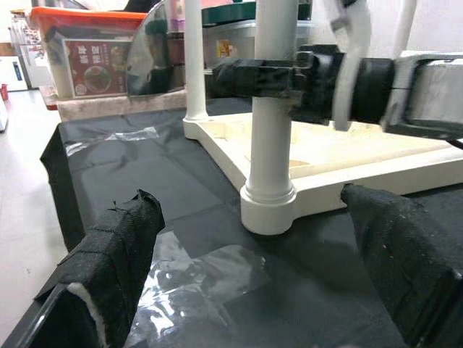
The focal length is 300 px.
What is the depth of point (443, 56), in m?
0.168
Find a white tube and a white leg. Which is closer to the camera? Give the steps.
White tube: at (197, 112), depth ≈ 57.5 cm
White leg: at (269, 193), depth ≈ 27.8 cm
Compare the depths: 27.8 < 57.5
Closer to the camera: white leg
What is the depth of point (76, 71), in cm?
102.9
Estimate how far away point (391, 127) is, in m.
0.190
